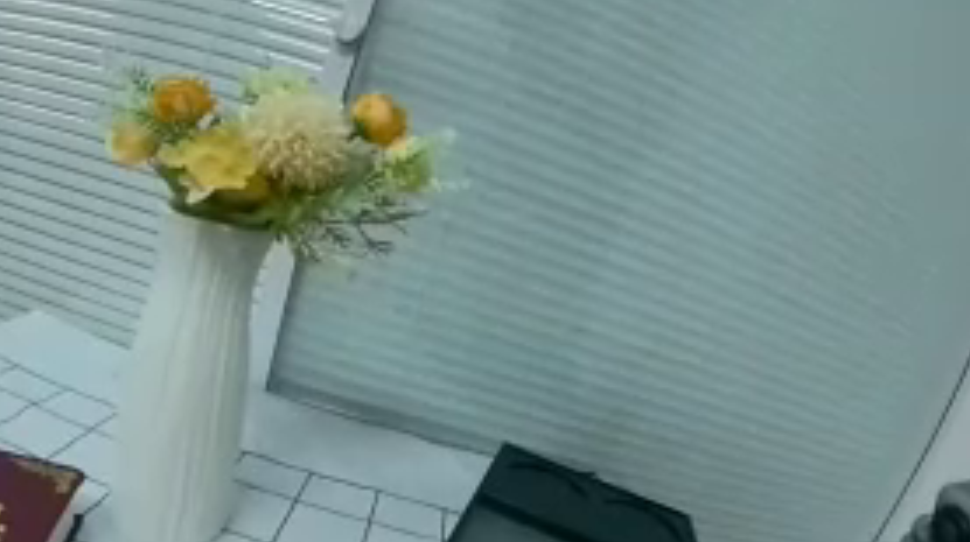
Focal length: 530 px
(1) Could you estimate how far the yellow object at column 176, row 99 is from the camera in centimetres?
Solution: Roughly 27.5 centimetres
